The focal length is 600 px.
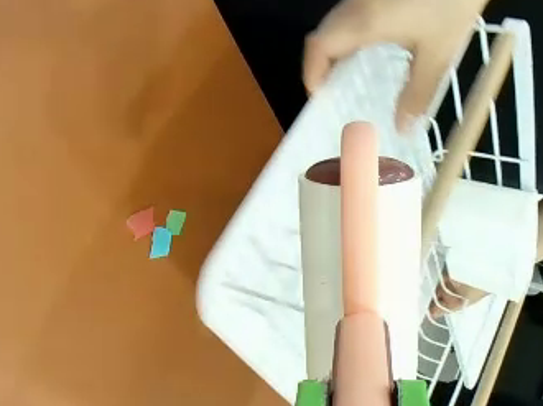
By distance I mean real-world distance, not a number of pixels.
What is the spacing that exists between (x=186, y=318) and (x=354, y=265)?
17.00 inches

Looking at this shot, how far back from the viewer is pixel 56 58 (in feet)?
1.311

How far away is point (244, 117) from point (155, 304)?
198mm

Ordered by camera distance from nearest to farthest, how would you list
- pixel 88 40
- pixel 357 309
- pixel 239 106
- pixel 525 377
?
pixel 357 309 → pixel 88 40 → pixel 239 106 → pixel 525 377

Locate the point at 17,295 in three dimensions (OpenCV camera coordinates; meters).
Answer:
(-0.188, 0.063, 0.408)

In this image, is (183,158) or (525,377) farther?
(525,377)

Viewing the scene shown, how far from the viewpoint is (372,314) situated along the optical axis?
0.157 m

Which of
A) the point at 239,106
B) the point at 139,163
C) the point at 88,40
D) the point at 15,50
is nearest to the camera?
the point at 15,50

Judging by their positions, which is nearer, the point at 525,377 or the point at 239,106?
the point at 239,106

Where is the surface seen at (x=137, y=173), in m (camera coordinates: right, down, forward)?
(-0.111, -0.025, 0.486)

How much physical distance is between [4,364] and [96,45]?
24.4 cm

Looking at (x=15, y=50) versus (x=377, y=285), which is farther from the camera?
(x=15, y=50)

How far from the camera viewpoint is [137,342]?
1.700ft

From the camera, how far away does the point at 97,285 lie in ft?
1.544

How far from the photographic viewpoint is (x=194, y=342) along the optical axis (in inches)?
22.94

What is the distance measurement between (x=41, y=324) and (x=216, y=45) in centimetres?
28.2

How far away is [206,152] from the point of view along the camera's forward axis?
55.0 cm

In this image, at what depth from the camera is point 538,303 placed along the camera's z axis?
4742mm

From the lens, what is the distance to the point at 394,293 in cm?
17.7

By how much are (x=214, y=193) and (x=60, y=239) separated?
0.177 meters

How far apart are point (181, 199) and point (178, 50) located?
0.435ft

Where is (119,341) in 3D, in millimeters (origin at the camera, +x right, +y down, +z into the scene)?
(-135, 117, 500)

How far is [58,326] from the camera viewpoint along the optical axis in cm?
44.2
